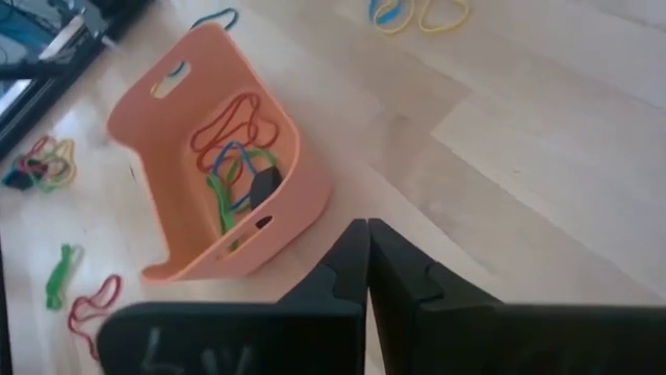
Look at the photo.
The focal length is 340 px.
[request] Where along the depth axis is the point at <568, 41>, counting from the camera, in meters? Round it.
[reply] About 0.24 m.
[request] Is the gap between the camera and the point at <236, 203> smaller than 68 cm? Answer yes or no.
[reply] Yes.
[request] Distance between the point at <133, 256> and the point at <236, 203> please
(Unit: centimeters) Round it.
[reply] It's about 14 cm.
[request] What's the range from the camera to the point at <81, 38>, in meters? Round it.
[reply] Estimated at 0.55 m.
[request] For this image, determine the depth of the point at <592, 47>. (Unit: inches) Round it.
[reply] I'd estimate 9 in.
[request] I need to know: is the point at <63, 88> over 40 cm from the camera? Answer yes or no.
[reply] Yes.
